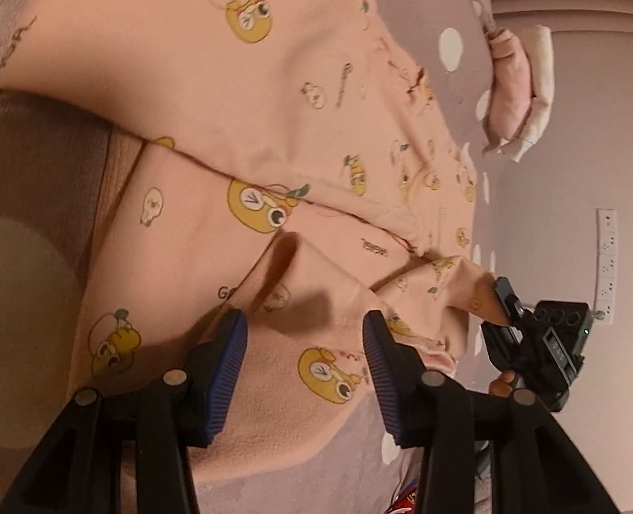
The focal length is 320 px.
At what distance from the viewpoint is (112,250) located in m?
0.083

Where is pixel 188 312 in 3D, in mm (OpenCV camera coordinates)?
(-47, 21, 108)

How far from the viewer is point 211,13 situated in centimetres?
10.0

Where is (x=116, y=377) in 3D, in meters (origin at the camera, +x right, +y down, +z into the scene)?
(-0.064, 0.040, 0.081)

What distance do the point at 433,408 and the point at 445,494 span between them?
2.8 centimetres

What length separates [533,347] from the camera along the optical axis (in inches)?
9.48

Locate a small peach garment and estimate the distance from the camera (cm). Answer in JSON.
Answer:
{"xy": [258, 110], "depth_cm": 12.7}

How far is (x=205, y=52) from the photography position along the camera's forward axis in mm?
102

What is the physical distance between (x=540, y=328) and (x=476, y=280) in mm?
81

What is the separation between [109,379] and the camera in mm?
79

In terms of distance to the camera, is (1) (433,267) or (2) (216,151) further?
(1) (433,267)

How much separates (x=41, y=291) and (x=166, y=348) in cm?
4.8

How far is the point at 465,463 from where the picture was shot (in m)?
0.051

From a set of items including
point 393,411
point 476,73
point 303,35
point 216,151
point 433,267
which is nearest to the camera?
point 393,411

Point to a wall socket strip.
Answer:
[606, 263]

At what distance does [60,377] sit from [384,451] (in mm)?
288

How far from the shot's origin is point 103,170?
0.267ft

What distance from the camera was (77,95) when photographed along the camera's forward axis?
0.207 ft

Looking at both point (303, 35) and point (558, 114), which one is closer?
point (303, 35)
